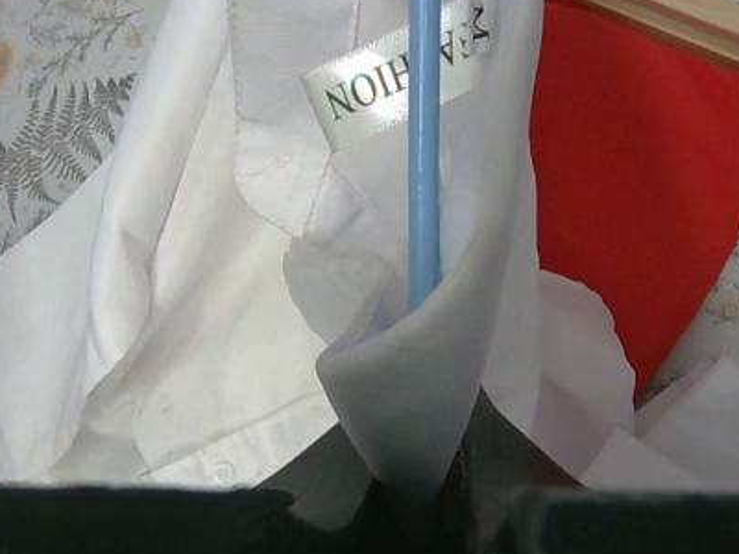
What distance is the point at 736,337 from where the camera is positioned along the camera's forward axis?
31.8 centimetres

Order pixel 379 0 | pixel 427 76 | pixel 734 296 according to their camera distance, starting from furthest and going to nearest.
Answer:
pixel 734 296
pixel 379 0
pixel 427 76

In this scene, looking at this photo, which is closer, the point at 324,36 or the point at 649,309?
the point at 324,36

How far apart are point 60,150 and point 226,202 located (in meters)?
0.28

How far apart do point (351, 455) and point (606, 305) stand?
0.27 m

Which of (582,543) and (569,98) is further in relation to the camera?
(569,98)

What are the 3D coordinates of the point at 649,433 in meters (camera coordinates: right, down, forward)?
(0.125, 0.070, 0.313)

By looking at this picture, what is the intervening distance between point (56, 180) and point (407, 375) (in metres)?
0.52

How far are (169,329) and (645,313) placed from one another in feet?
0.74

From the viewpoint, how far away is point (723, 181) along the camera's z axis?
1.048ft

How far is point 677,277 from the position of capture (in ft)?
1.06

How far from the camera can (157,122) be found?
0.32 meters

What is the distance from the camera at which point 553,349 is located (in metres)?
0.32

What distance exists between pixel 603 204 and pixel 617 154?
0.083ft

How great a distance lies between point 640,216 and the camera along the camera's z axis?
1.095ft

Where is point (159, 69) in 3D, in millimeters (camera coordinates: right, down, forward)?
(-88, -87, 312)

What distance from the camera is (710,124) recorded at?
0.32 m

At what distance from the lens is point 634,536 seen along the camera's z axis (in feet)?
0.10

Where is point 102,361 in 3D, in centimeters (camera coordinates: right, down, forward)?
(-12.4, 3.9, 34.7)

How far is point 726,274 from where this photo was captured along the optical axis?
1.065 feet

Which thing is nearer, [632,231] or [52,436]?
[632,231]

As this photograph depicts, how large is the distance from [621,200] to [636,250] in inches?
1.00

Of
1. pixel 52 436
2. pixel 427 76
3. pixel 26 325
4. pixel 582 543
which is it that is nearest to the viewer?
pixel 582 543
